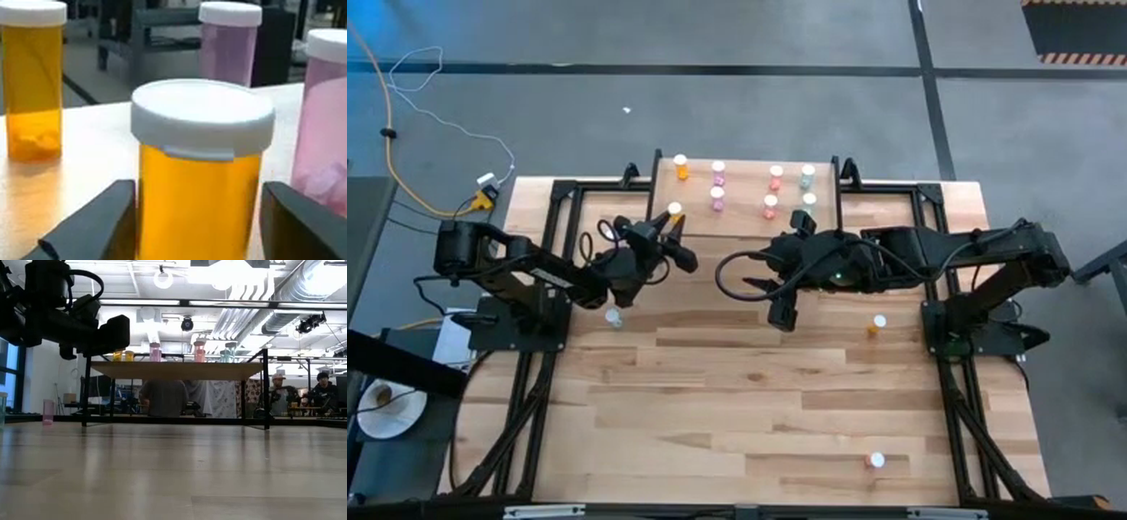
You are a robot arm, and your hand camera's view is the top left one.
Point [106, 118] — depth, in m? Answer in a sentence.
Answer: The camera sees point [106, 118] at a depth of 0.258 m.
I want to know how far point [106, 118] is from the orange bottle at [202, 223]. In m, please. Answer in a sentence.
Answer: The vector from point [106, 118] to the orange bottle at [202, 223] has a length of 0.163 m.
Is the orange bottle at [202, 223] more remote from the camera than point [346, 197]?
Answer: no
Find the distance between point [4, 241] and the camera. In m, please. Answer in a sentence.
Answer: Point [4, 241] sits 0.153 m from the camera.
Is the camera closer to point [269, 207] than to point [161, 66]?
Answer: yes
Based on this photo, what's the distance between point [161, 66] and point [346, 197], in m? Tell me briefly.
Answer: Straight-line distance, point [161, 66] to point [346, 197]: 3.593 m.
